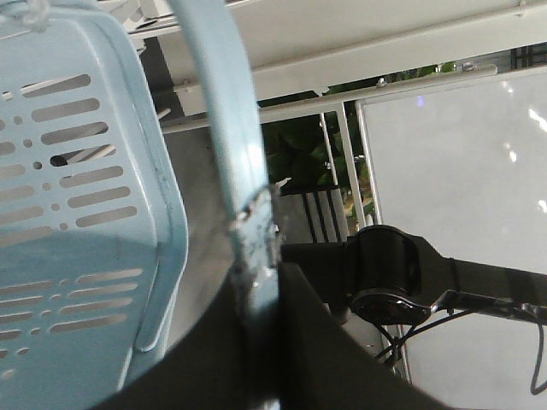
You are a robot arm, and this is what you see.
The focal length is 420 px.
<question>Need depth of pixel (360, 27) from the camera.</question>
<answer>roughly 1303 millimetres</answer>
<question>How far off is pixel (304, 265) from whoever took this picture?</question>
<answer>roughly 473 millimetres</answer>
<question>How much farther away does pixel (487, 135) sit than the basket at pixel (77, 213)?</question>
<answer>roughly 771 millimetres</answer>
<question>For this image, is pixel (279, 276) less than 200 millimetres away from the camera? Answer yes or no.</question>
<answer>yes</answer>
<question>Tell me how far it is between the basket at pixel (77, 213) and pixel (279, 276).</question>
<answer>roughly 227 millimetres</answer>
